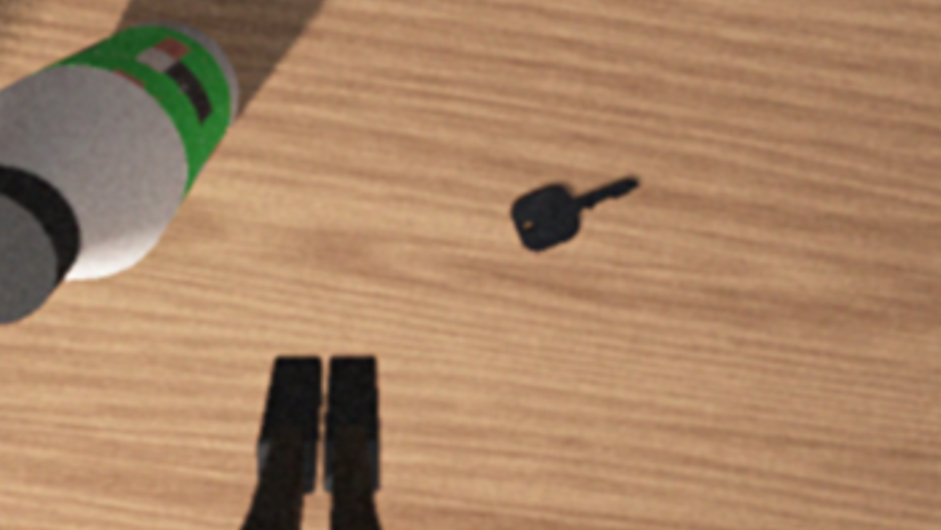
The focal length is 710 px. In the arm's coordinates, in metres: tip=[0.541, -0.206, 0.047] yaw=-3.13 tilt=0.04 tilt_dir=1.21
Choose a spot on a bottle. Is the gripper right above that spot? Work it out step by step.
Bottle: pixel (70, 172)
Going straight down, the gripper lands at: (344, 172)
Gap right in the image ≈ -0.056 m
Gap up in the image ≈ 0.043 m
Image right, in the arm's axes = (cos(yaw), sin(yaw)) = (cos(-3.13), sin(-3.13)) = (-1.000, -0.012)
Image up, in the arm's axes = (-sin(yaw), cos(yaw)) = (0.012, -1.000)
Move = gap right · image right + gap up · image up = -0.056 · (-1.000, -0.012) + 0.043 · (0.012, -1.000) = (0.057, -0.042) m
Goal = tip + move = (0.541, -0.206) + (0.057, -0.042) = (0.598, -0.248) m
Length of the move = √(0.057² + (-0.042)²) = 0.071 m
Lined up (within 0.02 m)? 0.071 ≥ 0.02, so no
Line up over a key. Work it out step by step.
Key: pixel (560, 212)
Going straight down, the gripper lands at: (344, 172)
Gap right in the image ≈ 0.086 m
Gap up in the image ≈ -0.016 m
Image right, in the arm's axes = (cos(yaw), sin(yaw)) = (cos(-3.13), sin(-3.13)) = (-1.000, -0.012)
Image up, in the arm's axes = (-sin(yaw), cos(yaw)) = (0.012, -1.000)
Move = gap right · image right + gap up · image up = 0.086 · (-1.000, -0.012) + (-0.016) · (0.012, -1.000) = (-0.086, 0.015) m
Goal = tip + move = (0.541, -0.206) + (-0.086, 0.015) = (0.455, -0.191) m
Length of the move = √((-0.086)² + 0.015²) = 0.087 m
Lined up already (within 0.02 m)? 0.087 ≥ 0.02, so no
